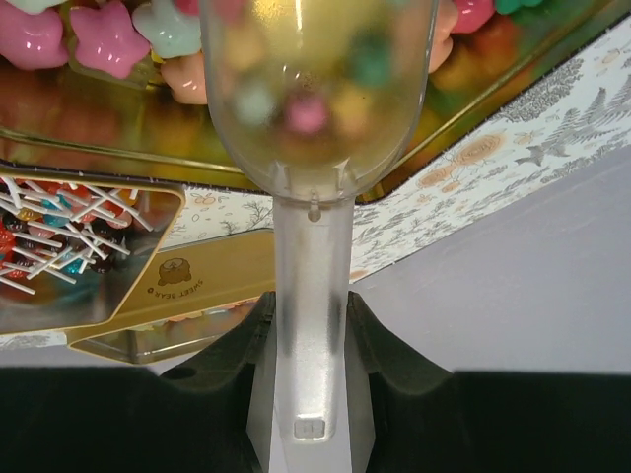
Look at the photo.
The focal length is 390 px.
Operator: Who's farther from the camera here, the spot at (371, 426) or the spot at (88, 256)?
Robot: The spot at (88, 256).
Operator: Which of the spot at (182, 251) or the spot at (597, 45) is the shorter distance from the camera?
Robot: Pretty sure it's the spot at (597, 45).
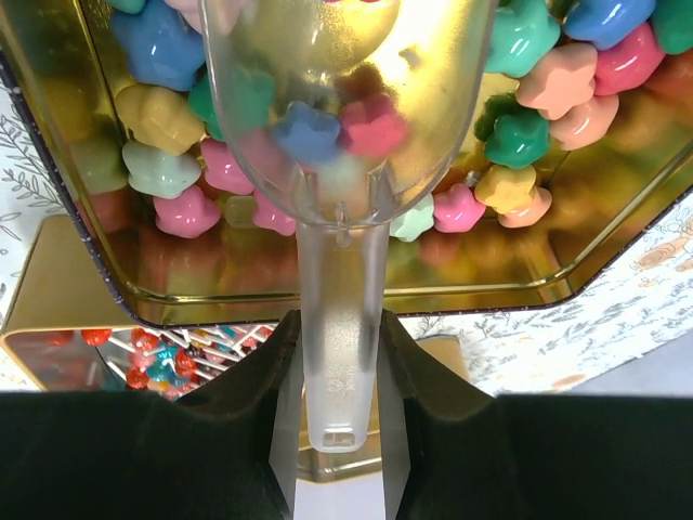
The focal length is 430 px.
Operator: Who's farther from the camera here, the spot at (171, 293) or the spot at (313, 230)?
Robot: The spot at (171, 293).
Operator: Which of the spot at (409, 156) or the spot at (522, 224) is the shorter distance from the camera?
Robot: Pretty sure it's the spot at (409, 156).
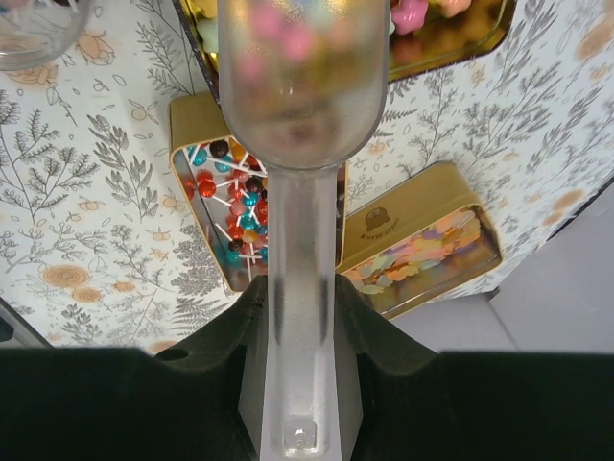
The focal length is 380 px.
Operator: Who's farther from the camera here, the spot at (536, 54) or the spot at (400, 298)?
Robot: The spot at (400, 298).
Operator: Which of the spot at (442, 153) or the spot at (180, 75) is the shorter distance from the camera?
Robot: Pretty sure it's the spot at (180, 75).
